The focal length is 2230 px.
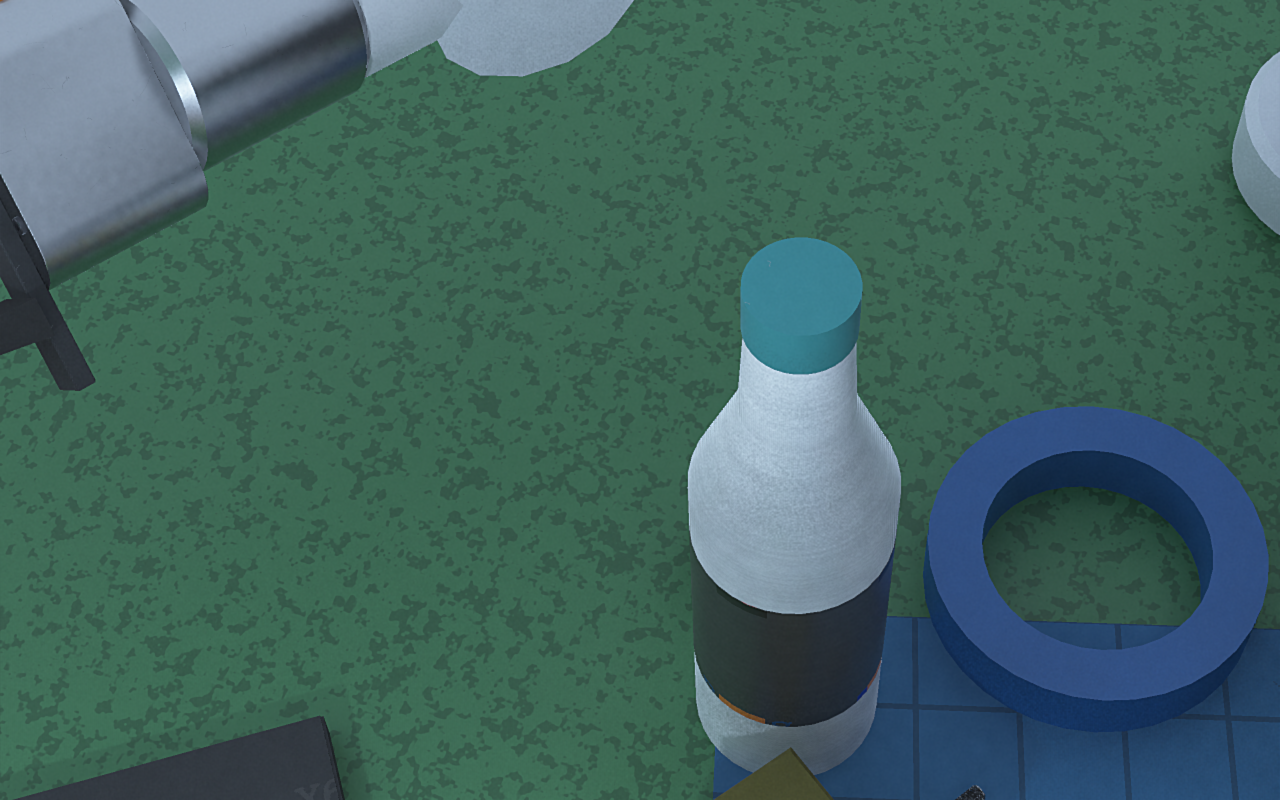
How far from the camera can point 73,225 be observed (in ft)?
1.97

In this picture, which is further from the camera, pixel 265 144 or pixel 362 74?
pixel 265 144

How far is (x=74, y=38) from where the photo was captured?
0.60 meters

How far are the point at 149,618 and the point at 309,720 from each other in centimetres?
7.8

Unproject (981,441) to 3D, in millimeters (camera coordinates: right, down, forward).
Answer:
(117, 14, 766)

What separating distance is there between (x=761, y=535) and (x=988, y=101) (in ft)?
1.09

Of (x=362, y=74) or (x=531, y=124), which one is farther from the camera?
(x=531, y=124)

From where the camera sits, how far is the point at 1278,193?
2.693 ft

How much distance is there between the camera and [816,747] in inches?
27.89

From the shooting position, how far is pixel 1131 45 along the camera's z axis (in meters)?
0.89

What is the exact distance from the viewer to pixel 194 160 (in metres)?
0.62

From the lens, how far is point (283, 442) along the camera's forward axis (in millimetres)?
806

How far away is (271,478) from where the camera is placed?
0.80 meters

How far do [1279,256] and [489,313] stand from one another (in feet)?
0.97

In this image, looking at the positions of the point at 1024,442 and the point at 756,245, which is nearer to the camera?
the point at 1024,442

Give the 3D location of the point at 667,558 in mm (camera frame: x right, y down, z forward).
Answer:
(10, 55, 774)

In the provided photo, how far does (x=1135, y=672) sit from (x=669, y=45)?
0.33 m
